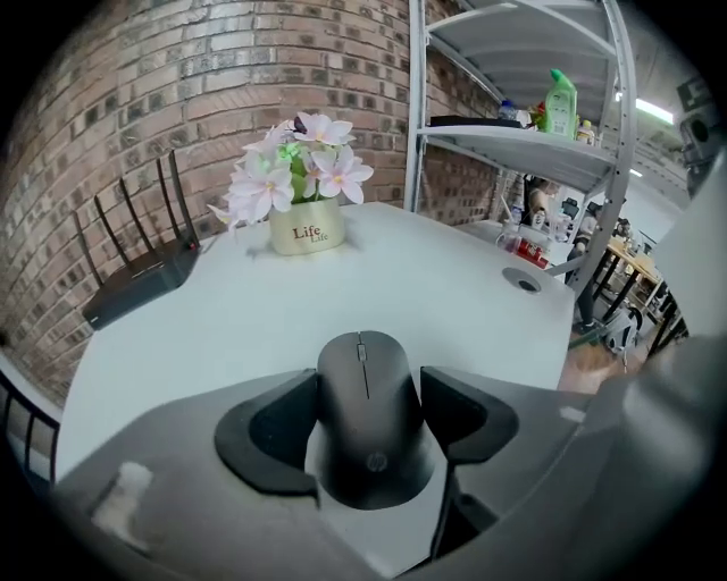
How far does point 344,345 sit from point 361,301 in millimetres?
77

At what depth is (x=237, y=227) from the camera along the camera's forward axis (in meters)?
0.387

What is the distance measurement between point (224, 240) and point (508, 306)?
0.542 m

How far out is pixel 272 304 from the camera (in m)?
0.171

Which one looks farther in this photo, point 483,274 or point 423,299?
point 483,274

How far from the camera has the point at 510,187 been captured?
1117 millimetres

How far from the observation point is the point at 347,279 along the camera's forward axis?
0.206 m

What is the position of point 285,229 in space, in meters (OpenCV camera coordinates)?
(-0.117, -0.080, 0.228)

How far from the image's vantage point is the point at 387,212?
452 millimetres

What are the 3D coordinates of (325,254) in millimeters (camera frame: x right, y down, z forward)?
(-63, -46, 255)

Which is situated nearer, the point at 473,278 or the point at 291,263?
the point at 473,278

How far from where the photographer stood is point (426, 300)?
178 mm

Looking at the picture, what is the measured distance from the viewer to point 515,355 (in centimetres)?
11.8

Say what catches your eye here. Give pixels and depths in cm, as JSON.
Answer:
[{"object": "black mouse", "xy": [369, 407], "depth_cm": 7.5}, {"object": "white table", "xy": [454, 305], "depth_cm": 17.0}]

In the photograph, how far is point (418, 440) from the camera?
0.070 m

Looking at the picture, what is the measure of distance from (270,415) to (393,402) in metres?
0.058

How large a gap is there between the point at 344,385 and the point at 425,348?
3.03 inches
